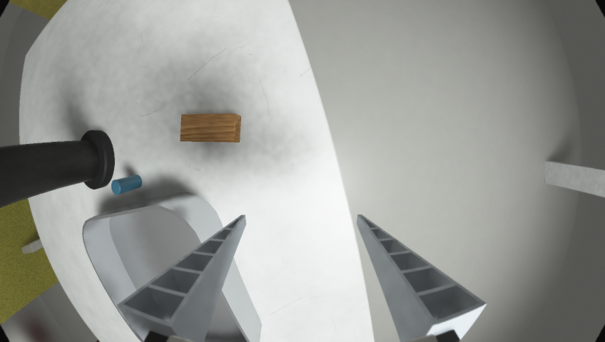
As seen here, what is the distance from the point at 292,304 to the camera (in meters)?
0.261

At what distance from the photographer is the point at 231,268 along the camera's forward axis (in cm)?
22.8

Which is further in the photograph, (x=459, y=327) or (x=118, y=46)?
(x=118, y=46)

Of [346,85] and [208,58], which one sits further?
[346,85]

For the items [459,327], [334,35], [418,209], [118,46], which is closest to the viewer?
[459,327]

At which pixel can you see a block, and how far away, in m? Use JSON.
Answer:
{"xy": [210, 127], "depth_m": 0.202}

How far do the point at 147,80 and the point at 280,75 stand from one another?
185 millimetres

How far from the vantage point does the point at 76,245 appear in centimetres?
23.2

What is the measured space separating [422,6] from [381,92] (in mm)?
688

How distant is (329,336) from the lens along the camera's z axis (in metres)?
0.274

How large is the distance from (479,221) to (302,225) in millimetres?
1416

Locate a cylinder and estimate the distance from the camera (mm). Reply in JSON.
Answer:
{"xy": [126, 184], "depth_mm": 194}

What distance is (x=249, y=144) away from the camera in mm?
231

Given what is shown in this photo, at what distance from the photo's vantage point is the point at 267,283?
254 millimetres

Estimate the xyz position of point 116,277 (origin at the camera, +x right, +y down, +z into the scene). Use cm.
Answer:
(-29.7, 17.0, 21.2)

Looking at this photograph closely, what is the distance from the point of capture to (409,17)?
83.6cm

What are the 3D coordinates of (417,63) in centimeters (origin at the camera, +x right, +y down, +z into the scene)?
(59.0, -55.0, 87.2)

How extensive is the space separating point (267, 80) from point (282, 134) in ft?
0.213

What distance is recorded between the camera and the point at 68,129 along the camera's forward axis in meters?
0.206

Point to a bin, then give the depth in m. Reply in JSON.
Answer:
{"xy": [158, 246], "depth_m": 0.237}
